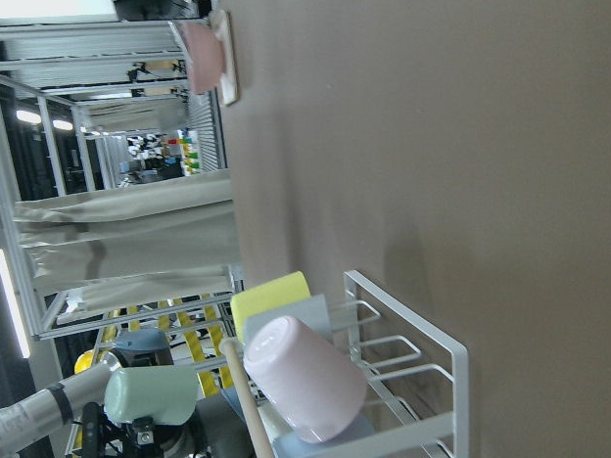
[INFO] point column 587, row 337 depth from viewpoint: 251 mm.
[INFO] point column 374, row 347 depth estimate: 548 mm.
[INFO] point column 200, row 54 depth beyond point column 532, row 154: 942 mm.
